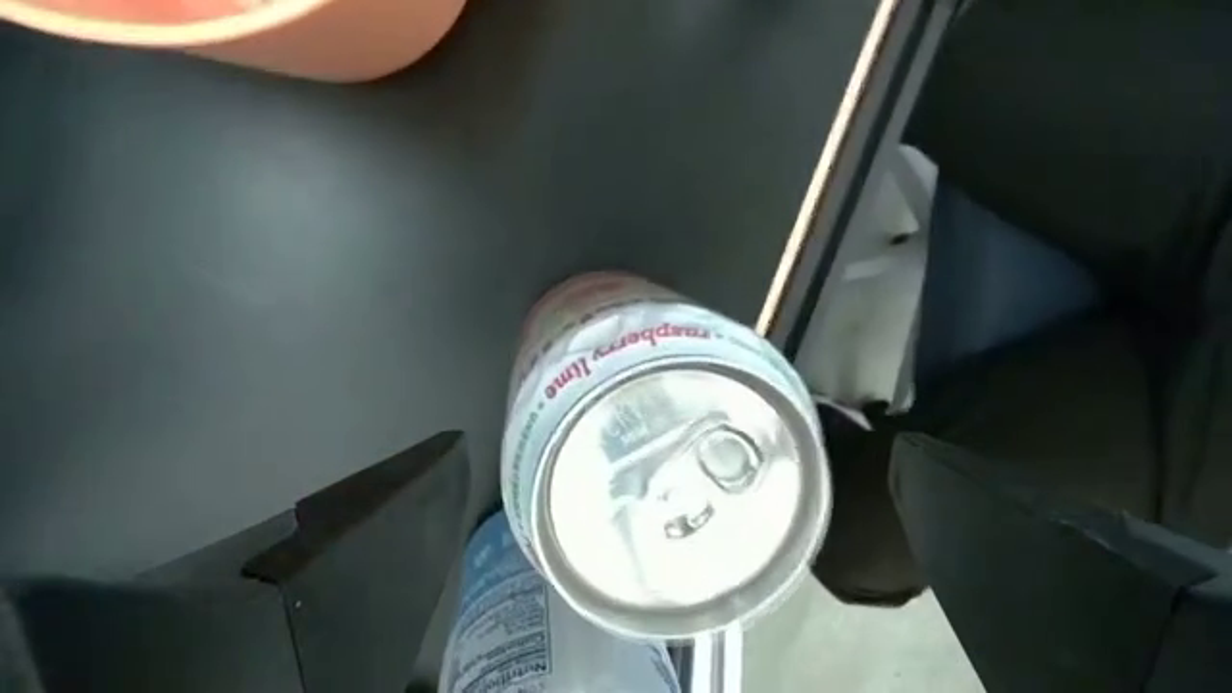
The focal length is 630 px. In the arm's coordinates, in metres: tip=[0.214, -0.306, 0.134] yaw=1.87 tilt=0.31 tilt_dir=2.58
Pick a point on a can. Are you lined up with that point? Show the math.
Can: at (665, 470)
Going straight down, the gripper lands at: (679, 460)
Offset right in the image ≈ -0.007 m
Offset up in the image ≈ 0.002 m
Image right, in the arm's axes = (cos(yaw), sin(yaw)) = (cos(1.87), sin(1.87)) = (-0.295, 0.956)
Image up, in the arm's axes = (-sin(yaw), cos(yaw)) = (-0.956, -0.295)
Move = offset right × image right + offset up × image up = -0.007 × (-0.295, 0.956) + 0.002 × (-0.956, -0.295) = (0.000, -0.007) m
Target = tip + move = (0.214, -0.306) + (0.000, -0.007) = (0.214, -0.313) m
Distance to move = √(0.000² + (-0.007)²) = 0.007 m
Lined up (within 0.02 m)? 0.007 < 0.02, so yes
